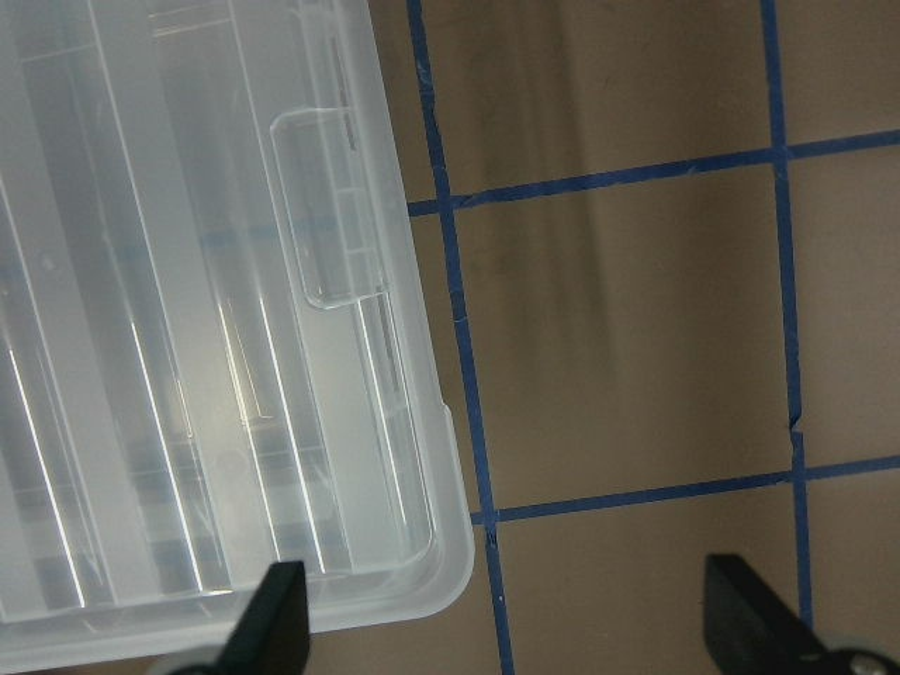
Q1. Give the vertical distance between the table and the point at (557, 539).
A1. 0 mm

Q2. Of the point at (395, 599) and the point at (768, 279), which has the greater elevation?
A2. the point at (395, 599)

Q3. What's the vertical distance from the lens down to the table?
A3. 477 mm

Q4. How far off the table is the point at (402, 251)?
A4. 180 mm

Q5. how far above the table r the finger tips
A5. 329 mm

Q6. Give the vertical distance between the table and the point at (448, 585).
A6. 185 mm

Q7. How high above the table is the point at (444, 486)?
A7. 185 mm

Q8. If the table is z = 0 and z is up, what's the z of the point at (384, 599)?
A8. 178 mm

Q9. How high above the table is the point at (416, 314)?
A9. 183 mm

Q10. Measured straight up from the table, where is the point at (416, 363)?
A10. 185 mm

